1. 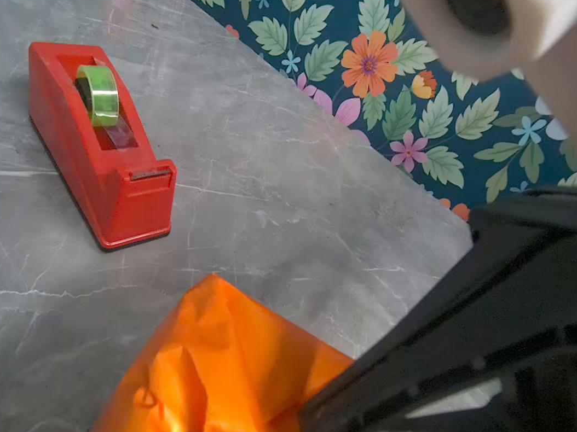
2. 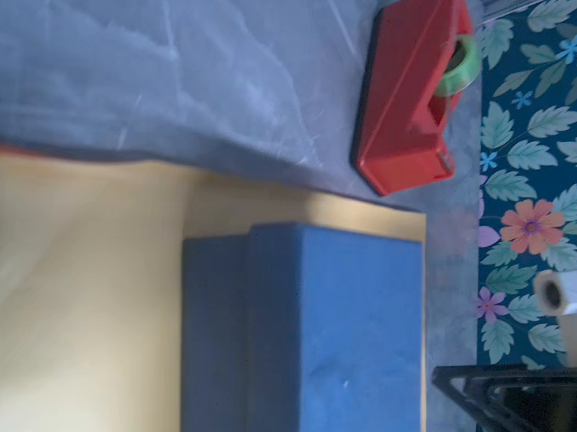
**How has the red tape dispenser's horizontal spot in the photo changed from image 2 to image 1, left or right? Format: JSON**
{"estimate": "left"}

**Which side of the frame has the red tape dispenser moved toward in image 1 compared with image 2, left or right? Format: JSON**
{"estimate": "left"}

